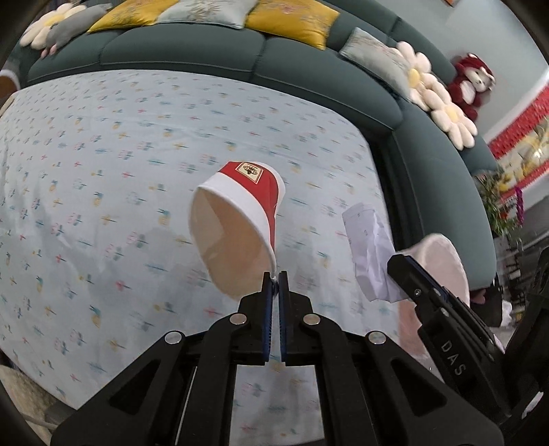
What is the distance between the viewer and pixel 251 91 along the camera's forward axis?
1.175 ft

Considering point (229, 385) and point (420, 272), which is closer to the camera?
point (229, 385)

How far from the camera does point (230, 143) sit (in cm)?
28.2

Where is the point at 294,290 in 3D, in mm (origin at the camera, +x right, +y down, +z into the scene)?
(21, 74, 225)

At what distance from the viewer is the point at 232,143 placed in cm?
28.3

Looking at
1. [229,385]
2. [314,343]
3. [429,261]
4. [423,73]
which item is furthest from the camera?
[423,73]

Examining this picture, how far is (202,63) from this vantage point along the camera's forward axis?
0.576 metres

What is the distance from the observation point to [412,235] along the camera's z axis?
65.5cm

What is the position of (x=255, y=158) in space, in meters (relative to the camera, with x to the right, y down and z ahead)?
(-0.028, -0.090, 0.284)

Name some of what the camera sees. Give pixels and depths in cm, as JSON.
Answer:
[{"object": "desk", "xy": [103, 172], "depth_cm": 20.1}]

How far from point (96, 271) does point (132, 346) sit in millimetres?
85

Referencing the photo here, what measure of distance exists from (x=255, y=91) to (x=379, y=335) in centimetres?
43.3

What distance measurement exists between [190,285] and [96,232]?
0.418 feet

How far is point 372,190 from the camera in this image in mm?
340

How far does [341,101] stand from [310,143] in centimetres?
57.7

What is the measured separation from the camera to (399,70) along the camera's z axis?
2.418ft

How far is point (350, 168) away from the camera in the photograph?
34.5 centimetres

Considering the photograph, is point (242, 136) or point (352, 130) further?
point (352, 130)
